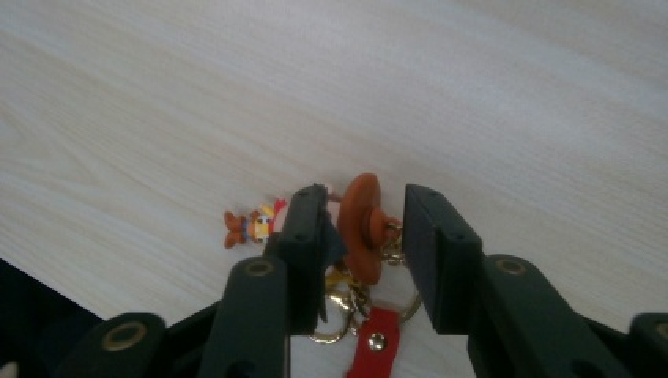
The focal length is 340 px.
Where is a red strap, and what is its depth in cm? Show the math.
Position in the image: (374, 358)
Opposite edges: (358, 341), (396, 351)
Size in pixels = √((396 - 358)² + (351 - 341)²) = 39 px
Actual size ≈ 1.7 cm
Distance = focal length · actual size / size in pixels = 340 · 1.7 / 39 = 14.8 cm
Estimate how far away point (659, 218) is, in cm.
13.1
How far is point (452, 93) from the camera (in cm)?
13.8
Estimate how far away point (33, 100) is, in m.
0.167
